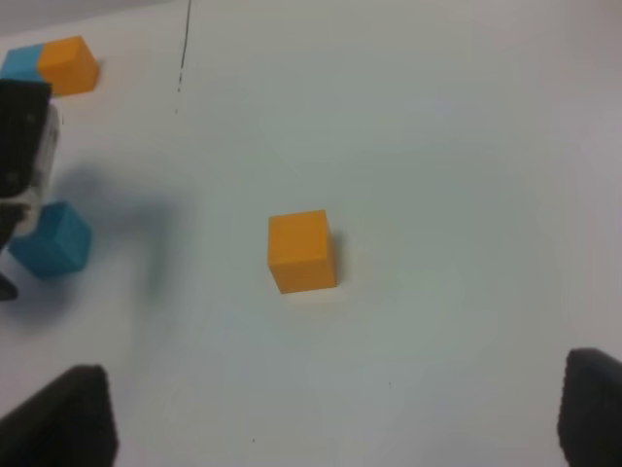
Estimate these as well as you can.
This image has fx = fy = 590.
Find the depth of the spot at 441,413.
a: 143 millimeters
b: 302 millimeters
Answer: b
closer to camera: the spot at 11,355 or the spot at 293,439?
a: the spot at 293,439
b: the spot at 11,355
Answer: a
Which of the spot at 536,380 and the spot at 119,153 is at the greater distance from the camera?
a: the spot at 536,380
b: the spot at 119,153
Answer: b
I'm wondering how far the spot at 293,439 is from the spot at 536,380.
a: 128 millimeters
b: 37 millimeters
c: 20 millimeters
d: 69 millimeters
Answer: a
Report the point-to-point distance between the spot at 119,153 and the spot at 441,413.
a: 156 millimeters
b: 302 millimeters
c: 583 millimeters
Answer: b
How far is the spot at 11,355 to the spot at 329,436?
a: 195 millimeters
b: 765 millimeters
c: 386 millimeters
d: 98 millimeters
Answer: a
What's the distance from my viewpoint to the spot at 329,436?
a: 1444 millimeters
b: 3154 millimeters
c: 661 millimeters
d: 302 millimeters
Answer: d
